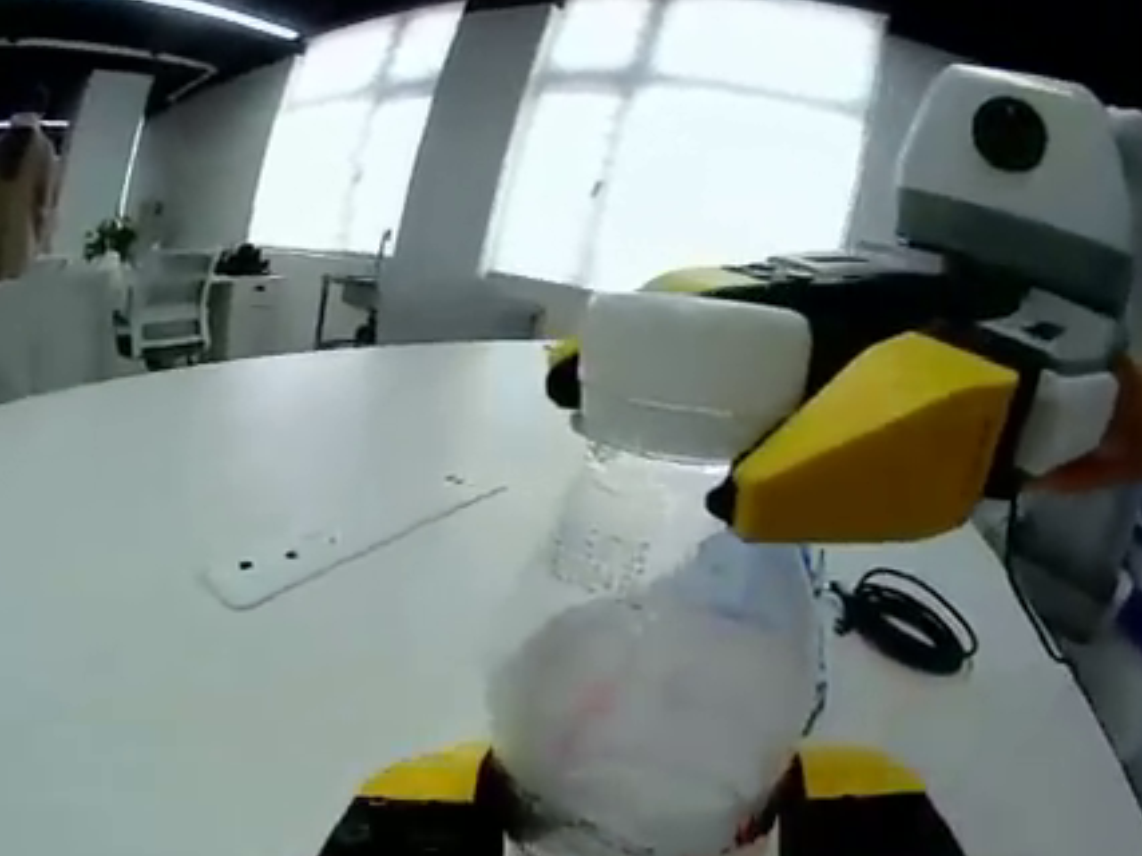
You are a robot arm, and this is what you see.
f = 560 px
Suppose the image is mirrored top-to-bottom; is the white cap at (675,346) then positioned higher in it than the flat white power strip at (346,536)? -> no
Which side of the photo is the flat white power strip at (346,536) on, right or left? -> left
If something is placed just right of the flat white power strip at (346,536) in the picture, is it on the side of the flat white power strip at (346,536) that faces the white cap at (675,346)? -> yes
